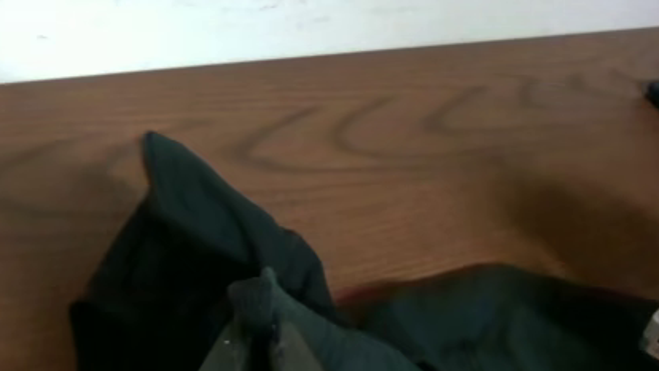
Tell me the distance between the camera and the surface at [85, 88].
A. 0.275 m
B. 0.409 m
B
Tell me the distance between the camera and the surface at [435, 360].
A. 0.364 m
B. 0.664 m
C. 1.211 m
A
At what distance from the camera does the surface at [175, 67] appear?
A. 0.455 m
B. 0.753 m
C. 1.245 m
A
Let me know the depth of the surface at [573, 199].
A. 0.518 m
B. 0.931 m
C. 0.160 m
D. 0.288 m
A
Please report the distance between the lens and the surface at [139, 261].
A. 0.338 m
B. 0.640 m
A
